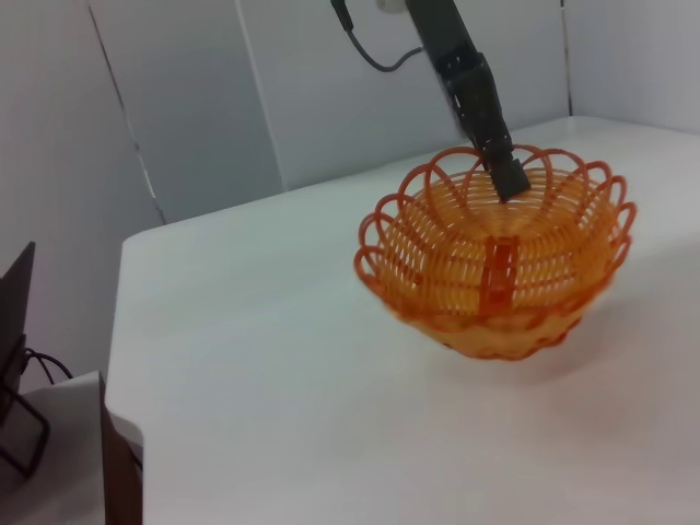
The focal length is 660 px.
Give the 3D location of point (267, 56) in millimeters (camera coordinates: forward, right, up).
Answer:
(782, -105, 244)

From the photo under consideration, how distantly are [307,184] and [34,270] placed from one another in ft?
1.846

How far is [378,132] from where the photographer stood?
845mm

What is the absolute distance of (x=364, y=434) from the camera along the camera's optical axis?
333 millimetres

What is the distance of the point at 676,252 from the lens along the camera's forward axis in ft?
1.479

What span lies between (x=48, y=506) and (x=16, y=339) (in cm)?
25.4

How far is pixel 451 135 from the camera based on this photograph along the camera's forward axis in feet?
2.854

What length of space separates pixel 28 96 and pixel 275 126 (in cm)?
46.5

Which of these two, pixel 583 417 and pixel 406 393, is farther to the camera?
pixel 406 393

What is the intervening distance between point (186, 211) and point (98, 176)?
14.8cm

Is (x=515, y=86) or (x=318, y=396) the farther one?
(x=515, y=86)

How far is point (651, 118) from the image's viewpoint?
0.755 meters

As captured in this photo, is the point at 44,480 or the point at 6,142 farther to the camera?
the point at 6,142

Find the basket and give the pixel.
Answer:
(497,261)

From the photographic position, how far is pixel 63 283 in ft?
3.735

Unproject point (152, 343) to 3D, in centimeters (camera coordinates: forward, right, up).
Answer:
(48.3, -14.8, -5.8)

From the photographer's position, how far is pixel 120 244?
1139 mm

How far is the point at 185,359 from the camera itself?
450 millimetres
